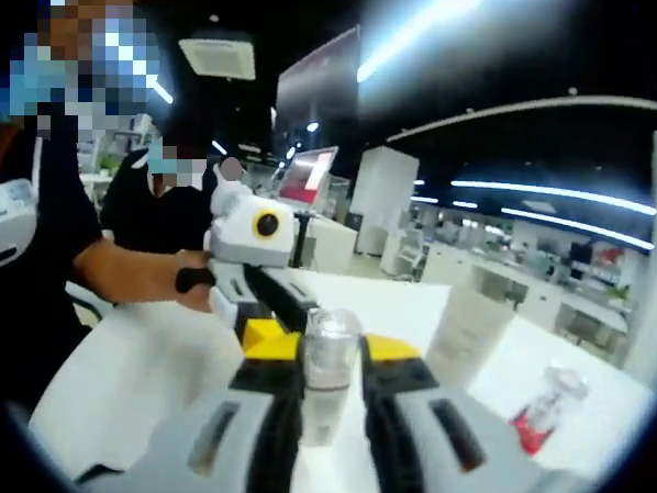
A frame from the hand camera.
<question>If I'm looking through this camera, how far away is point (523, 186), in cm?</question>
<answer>Somewhere near 344.3 centimeters.</answer>
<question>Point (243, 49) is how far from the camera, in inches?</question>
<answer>The camera is 69.0 inches from point (243, 49).</answer>
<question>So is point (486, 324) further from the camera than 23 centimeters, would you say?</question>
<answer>No</answer>
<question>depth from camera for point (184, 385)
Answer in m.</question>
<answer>Maybe 0.191 meters.</answer>
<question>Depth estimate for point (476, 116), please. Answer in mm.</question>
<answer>Estimated at 2268 millimeters.</answer>
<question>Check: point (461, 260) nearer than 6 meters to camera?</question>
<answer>Yes</answer>
